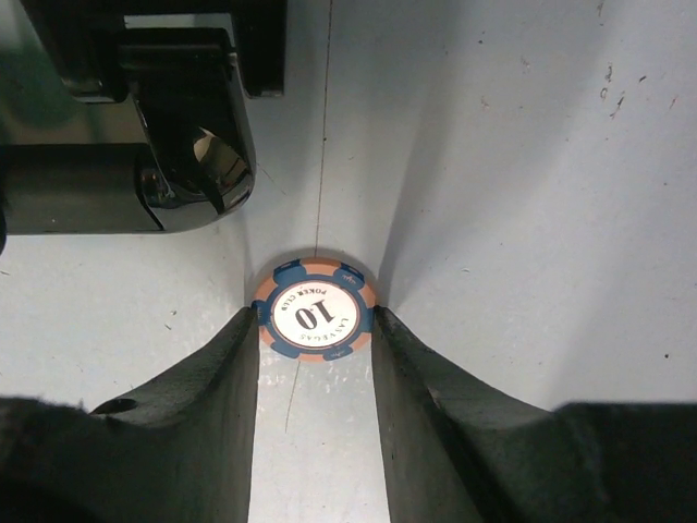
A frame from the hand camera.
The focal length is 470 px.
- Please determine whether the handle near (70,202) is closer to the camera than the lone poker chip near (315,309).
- Yes.
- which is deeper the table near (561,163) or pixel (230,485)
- The farther one is the table near (561,163).
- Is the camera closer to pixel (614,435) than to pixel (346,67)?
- Yes.
